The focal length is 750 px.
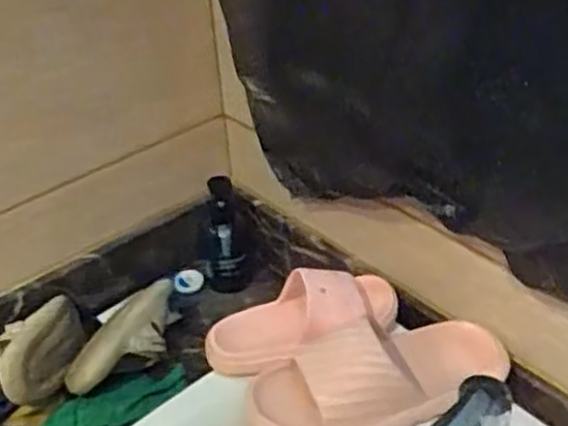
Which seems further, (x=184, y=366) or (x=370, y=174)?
(x=184, y=366)

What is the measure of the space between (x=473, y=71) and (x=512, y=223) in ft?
0.459

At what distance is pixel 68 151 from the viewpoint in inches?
36.63

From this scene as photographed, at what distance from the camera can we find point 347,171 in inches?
31.34

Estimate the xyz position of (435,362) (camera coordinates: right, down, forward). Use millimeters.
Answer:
(160, 159, 787)

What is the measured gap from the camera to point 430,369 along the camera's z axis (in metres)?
0.786

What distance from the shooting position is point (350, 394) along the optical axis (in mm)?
708

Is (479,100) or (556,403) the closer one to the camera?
(479,100)

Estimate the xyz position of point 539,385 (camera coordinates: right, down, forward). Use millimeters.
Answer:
(271, 183, 781)

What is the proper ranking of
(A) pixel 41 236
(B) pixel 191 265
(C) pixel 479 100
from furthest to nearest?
(B) pixel 191 265
(A) pixel 41 236
(C) pixel 479 100

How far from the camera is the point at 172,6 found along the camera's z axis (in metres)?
0.904

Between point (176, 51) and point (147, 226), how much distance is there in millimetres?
244

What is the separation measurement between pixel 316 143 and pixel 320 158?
18 millimetres

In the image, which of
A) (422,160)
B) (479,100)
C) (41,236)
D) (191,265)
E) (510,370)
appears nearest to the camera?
(479,100)

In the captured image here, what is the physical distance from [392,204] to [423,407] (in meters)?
0.213

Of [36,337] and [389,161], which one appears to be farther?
[36,337]

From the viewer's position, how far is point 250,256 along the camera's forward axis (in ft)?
3.519

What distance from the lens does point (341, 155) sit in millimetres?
797

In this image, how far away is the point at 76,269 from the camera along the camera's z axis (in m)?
0.979

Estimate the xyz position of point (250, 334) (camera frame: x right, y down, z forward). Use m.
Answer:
(-0.036, 0.132, 0.814)

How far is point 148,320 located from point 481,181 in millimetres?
450

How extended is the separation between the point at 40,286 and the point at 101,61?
0.295 m

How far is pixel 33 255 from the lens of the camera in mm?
940
